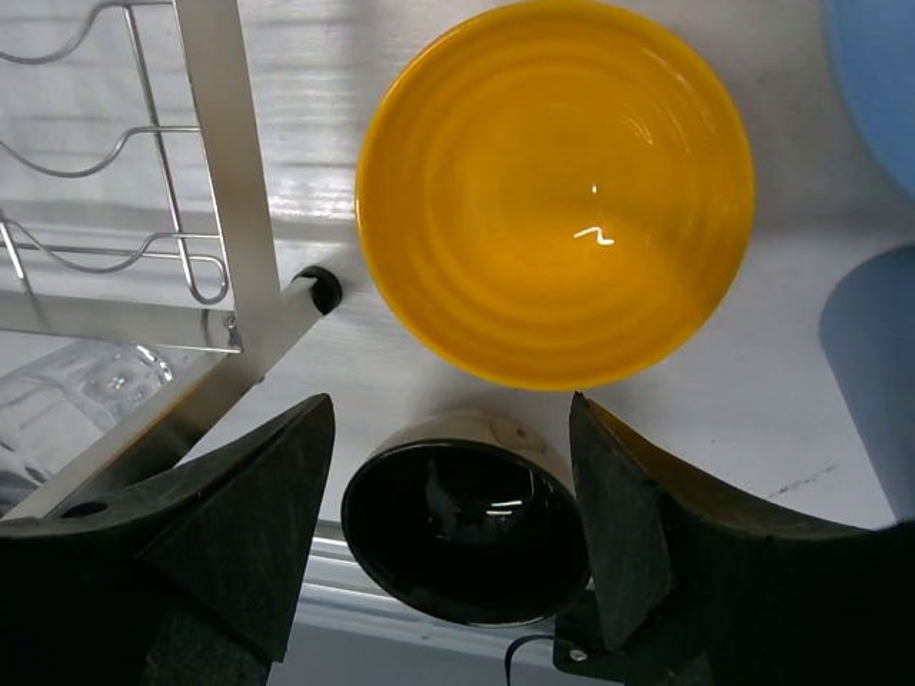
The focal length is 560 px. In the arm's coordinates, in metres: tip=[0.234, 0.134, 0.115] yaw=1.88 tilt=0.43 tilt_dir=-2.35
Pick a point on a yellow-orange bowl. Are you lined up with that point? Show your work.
Yellow-orange bowl: pixel (554, 177)
Where the gripper would land: (502, 284)
Offset right in the image ~ 0.017 m
Offset up in the image ~ 0.040 m
Image right, in the arm's axes = (cos(yaw), sin(yaw)) = (cos(1.88), sin(1.88)) = (-0.304, 0.953)
Image up, in the arm's axes = (-sin(yaw), cos(yaw)) = (-0.953, -0.304)
Move = offset right * image right + offset up * image up = 0.017 * (-0.304, 0.953) + 0.040 * (-0.953, -0.304) = (-0.043, 0.004) m
Target = tip + move = (0.234, 0.134) + (-0.043, 0.004) = (0.191, 0.138) m
Length of the move = sqrt((-0.043)**2 + 0.004**2) = 0.043 m
Lined up (within 0.02 m)? 0.043 >= 0.02, so no
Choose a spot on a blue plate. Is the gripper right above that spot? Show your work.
Blue plate: pixel (868, 32)
Where the gripper would land: (502, 284)
Offset right in the image ~ 0.109 m
Offset up in the image ~ 0.089 m
Image right, in the arm's axes = (cos(yaw), sin(yaw)) = (cos(1.88), sin(1.88)) = (-0.304, 0.953)
Image up, in the arm's axes = (-sin(yaw), cos(yaw)) = (-0.953, -0.304)
Move = offset right * image right + offset up * image up = 0.109 * (-0.304, 0.953) + 0.089 * (-0.953, -0.304) = (-0.118, 0.077) m
Target = tip + move = (0.234, 0.134) + (-0.118, 0.077) = (0.116, 0.211) m
Length of the move = sqrt((-0.118)**2 + 0.077**2) = 0.141 m
Lined up (within 0.02 m)? 0.141 >= 0.02, so no
